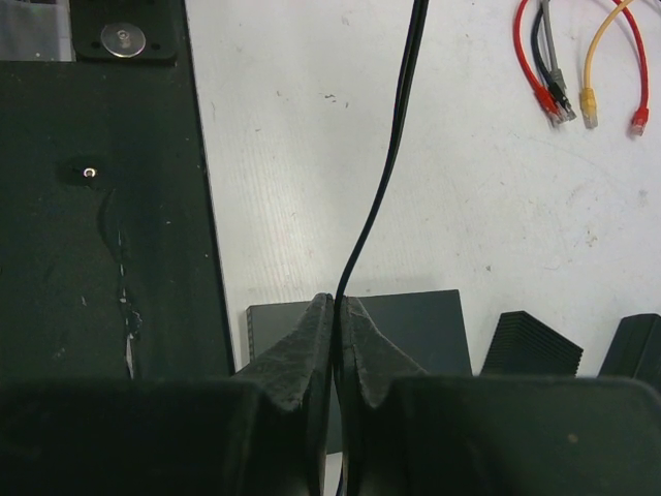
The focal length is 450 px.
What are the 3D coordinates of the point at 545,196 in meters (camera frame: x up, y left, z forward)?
(0.049, -0.207, 0.423)

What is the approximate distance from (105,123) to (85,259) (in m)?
0.099

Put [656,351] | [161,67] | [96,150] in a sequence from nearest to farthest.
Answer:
1. [96,150]
2. [161,67]
3. [656,351]

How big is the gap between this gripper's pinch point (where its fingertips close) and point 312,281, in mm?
188

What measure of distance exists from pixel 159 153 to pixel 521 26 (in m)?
0.396

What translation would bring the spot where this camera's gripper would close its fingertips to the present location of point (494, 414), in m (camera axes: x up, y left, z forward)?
(0.006, -0.010, -0.118)

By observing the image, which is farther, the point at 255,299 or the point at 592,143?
the point at 592,143

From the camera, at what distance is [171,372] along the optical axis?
0.961ft

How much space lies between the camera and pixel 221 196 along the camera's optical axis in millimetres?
333

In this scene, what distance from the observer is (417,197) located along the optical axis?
1.249 feet

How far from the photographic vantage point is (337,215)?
355mm

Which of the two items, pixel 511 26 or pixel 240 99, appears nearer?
pixel 240 99

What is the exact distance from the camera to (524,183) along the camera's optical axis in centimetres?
41.9

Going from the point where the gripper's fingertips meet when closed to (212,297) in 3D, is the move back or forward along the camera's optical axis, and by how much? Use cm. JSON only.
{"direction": "forward", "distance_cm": 16.4}

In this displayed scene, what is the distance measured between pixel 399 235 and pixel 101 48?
0.264 meters

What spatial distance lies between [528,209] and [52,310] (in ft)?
1.275

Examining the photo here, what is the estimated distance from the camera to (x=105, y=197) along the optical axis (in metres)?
0.307

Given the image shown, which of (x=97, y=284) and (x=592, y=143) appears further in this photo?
(x=592, y=143)

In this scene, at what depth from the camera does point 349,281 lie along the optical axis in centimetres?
34.5

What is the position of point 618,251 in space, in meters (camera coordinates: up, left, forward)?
(-0.004, -0.285, 0.433)

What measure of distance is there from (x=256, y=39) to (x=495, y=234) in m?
0.265

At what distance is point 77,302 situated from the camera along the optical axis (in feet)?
0.939

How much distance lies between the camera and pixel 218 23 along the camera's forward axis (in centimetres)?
36.8

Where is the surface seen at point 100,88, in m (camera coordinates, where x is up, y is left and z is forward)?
(0.115, 0.165, 0.324)

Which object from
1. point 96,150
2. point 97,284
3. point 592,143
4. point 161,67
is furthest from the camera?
point 592,143

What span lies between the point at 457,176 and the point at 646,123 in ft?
0.832

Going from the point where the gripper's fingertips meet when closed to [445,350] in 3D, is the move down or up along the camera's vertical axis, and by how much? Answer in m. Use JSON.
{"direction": "down", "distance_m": 0.057}
